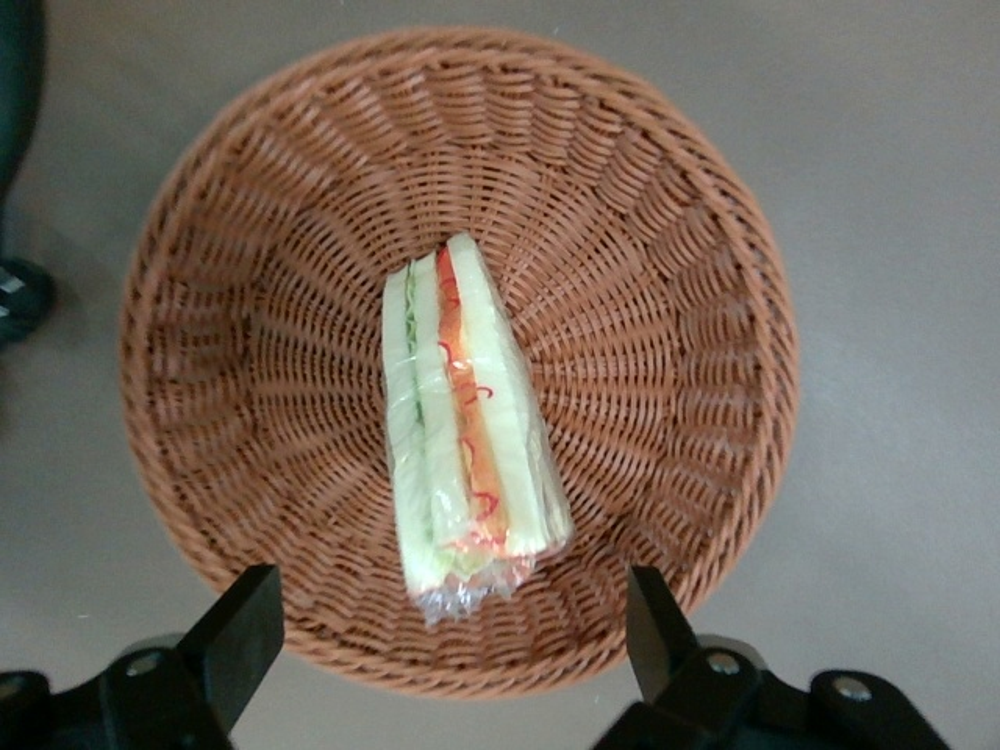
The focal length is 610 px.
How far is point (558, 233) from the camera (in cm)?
28.5
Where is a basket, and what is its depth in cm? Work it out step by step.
Pixel: (657, 202)
Endpoints: (121, 363), (797, 363)
Apparent size = 797 - 121 = 676 px
Physical size: about 29.1 cm
Distance from the camera = focal length * physical size / apparent size = 610 * 29.1 / 676 = 26.3 cm
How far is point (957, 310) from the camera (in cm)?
29.8
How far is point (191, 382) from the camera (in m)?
0.286
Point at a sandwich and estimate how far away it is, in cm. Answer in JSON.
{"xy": [461, 446], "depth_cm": 20.9}
